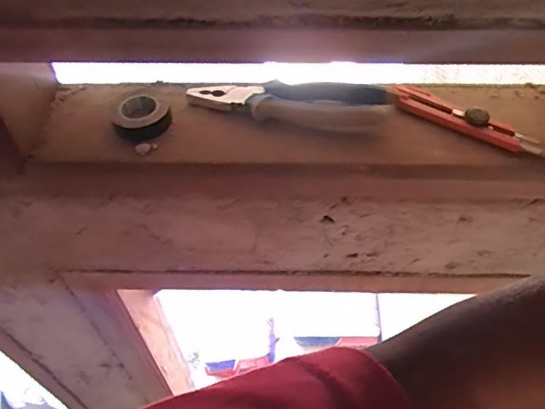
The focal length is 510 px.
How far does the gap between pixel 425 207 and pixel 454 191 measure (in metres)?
0.034

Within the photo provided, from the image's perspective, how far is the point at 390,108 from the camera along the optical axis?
506mm

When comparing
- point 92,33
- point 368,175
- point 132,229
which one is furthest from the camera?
point 132,229

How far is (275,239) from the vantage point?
1.840ft

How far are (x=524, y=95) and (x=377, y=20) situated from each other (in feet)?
0.852

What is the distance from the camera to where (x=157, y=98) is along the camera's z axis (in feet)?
1.674

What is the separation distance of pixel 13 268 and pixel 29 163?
221mm

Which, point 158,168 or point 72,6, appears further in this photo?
point 158,168

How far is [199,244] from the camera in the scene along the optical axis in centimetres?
57.0

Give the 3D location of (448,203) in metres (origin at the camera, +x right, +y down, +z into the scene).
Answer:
(0.171, -0.001, 0.496)

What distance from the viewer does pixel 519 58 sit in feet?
1.230

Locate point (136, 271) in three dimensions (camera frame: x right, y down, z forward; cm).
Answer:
(-16.9, 8.3, 63.1)

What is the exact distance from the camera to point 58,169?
0.476m

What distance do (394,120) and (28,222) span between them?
40.0 centimetres

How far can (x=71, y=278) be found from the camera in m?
0.657

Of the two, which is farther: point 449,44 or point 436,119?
point 436,119

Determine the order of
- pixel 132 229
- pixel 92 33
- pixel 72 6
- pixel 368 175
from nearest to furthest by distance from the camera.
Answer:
pixel 72 6
pixel 92 33
pixel 368 175
pixel 132 229

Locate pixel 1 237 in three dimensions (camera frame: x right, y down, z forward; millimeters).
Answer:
(-308, 38, 578)

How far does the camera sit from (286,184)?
1.601 feet

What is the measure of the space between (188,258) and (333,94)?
25.4 centimetres

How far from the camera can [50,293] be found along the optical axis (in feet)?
2.329

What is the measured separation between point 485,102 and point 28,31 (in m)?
0.418

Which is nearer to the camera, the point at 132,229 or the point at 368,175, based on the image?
the point at 368,175
